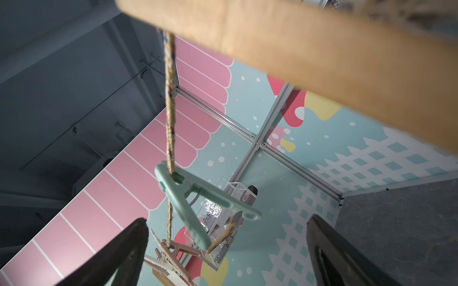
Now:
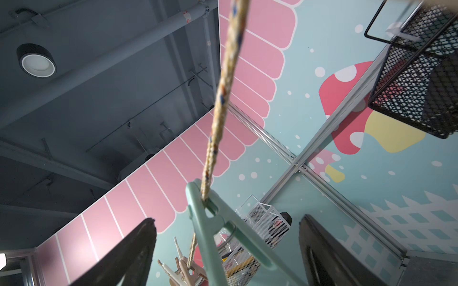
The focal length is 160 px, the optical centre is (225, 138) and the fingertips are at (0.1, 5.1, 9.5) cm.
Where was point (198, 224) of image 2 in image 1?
[170, 193]
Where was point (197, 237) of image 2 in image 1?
[171, 204]
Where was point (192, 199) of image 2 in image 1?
[162, 176]
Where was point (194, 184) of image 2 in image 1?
[161, 165]
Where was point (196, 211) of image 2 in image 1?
[167, 183]
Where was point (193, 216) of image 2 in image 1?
[165, 187]
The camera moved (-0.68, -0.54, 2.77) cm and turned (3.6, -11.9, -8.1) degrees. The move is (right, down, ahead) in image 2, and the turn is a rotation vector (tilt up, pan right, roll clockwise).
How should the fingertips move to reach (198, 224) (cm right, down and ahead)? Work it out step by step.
Match in image 1: (170, 193)
Lens distortion: small
Without the rotation = (170, 193) rotated by (-3.6, 11.9, 8.1) degrees = (197, 195)
Disparity in y = 195 − 224 = -29 px
Pixels from centre = 195 − 138 = 57 px
Depth = (focal length × move down − pixels from centre × move ahead) / disparity = (160 × (-0.54) − 57 × 2.77) / (-29) = (-86.4 − 157.89) / (-29) = -244.29 / (-29) = 8.4 cm
Right of the camera ≈ -1.4 cm
Down from the camera ≈ 4.2 cm
Offset = (right, down, depth) − fingertips = (-1.4, 4.2, 8.4) − (0.1, 5.1, 9.5) = (-1.5, -0.9, -1.1) cm
Between the fingers? maybe
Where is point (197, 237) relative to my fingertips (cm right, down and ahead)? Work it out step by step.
Match in image 1: (171, 204)
Lens distortion: small
Without the rotation = (171, 204) rotated by (-3.6, 11.9, 8.1) degrees = (196, 206)
Disparity in y = 206 − 237 = -31 px
Pixels from centre = 206 − 138 = 68 px
Depth = (focal length × move down − pixels from centre × move ahead) / disparity = (160 × (-0.54) − 68 × 2.77) / (-31) = (-86.4 − 188.36) / (-31) = -274.76 / (-31) = 8.9 cm
Right of the camera ≈ -1.5 cm
Down from the camera ≈ 5.1 cm
Offset = (right, down, depth) − fingertips = (-1.5, 5.1, 8.9) − (0.1, 5.1, 9.5) = (-1.6, 0.0, -0.6) cm
Between the fingers? yes
